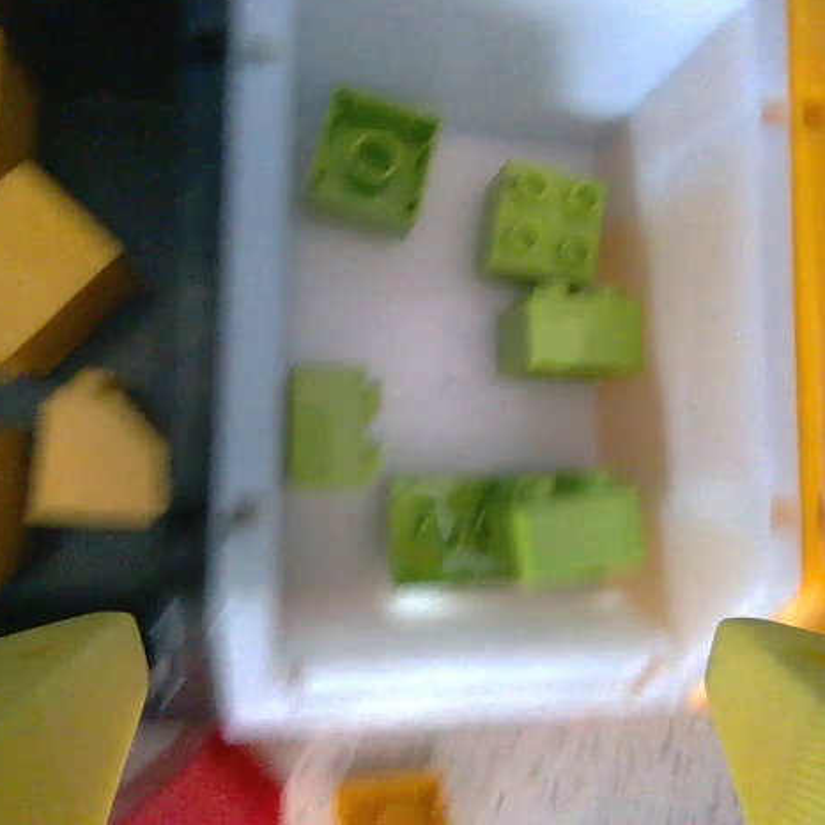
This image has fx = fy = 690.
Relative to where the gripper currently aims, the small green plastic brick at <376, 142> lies 1 cm left and 5 cm up.
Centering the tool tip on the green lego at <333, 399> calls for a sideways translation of 2 cm left.
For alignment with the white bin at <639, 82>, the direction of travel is right.
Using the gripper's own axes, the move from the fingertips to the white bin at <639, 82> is 6 cm right, 7 cm up and 14 cm forward.
